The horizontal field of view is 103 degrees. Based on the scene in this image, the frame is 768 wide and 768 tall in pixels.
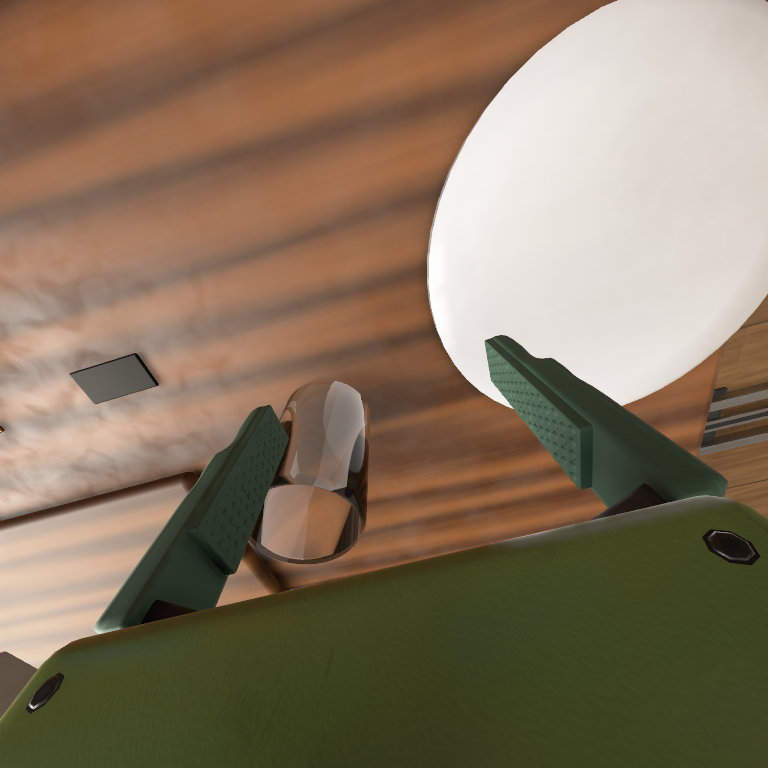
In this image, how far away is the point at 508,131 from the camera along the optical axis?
0.171 m

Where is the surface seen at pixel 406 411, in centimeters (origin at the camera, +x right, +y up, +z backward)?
(2.0, -2.5, -27.0)

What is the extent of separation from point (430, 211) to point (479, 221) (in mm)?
33

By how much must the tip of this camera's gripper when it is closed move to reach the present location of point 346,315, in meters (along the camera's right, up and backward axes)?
(-0.027, 0.056, -0.083)

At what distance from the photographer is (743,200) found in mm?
189

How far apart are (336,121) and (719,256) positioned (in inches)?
10.41

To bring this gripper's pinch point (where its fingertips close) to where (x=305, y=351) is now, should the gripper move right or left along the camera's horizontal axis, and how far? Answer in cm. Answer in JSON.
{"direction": "left", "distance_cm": 6.1}

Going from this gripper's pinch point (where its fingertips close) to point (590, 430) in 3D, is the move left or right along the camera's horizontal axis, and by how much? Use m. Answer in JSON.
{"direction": "right", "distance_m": 0.053}

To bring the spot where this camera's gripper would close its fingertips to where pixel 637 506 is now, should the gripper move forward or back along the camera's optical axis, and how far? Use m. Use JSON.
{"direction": "back", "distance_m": 0.089}

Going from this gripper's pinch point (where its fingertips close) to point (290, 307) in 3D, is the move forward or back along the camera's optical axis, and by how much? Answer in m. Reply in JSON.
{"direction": "forward", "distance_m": 0.079}

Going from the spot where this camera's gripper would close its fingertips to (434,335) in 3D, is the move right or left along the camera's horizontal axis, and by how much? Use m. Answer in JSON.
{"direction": "right", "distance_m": 0.042}

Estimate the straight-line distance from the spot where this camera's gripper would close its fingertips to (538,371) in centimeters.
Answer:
7.1

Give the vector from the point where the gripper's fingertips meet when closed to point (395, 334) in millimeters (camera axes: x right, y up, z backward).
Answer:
(11, 43, -91)

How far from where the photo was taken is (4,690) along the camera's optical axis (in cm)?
137.8

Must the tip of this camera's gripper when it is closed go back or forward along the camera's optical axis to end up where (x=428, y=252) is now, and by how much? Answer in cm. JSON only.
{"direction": "forward", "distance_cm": 6.3}

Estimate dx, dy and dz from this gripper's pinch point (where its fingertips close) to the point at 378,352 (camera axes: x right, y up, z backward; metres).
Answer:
(-0.003, 0.030, -0.098)

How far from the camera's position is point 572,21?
0.163 meters

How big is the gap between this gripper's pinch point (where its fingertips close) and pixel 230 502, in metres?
0.076

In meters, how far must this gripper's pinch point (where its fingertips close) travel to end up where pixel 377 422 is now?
0.132

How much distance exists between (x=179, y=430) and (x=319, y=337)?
0.157 meters
